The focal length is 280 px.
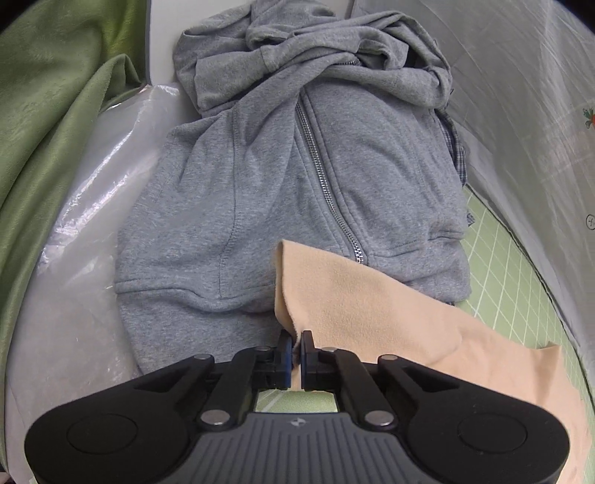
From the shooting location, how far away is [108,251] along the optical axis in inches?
6.78

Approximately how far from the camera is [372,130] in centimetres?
21.9

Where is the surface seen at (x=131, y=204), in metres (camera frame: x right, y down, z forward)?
(-0.135, -0.054, 0.193)

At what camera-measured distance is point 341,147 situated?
22.1 cm

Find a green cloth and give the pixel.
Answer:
[55, 93]

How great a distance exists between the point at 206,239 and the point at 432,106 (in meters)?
0.268

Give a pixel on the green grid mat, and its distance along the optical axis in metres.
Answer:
(501,268), 0.339 metres

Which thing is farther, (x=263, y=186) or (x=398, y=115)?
(x=398, y=115)

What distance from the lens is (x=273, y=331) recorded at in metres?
0.180

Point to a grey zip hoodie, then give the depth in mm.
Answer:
(297, 167), 225 mm

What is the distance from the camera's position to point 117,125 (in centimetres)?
20.2

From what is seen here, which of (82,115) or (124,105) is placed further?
(124,105)

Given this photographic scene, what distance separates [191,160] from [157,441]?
0.729ft

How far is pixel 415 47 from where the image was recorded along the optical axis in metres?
0.219

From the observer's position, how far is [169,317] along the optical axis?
156 millimetres

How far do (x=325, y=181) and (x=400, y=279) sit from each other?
10.2cm

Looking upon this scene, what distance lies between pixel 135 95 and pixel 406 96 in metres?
0.288

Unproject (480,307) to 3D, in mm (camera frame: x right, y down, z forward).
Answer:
(222, 44, 280)

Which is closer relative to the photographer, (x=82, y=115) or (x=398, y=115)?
(x=82, y=115)

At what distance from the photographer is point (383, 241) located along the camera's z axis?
20.7 cm
